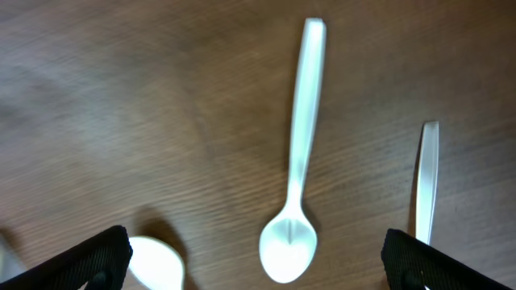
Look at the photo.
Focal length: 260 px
1. From fingertips to the spoon at pixel (x=289, y=236), what's the distance?
84 mm.
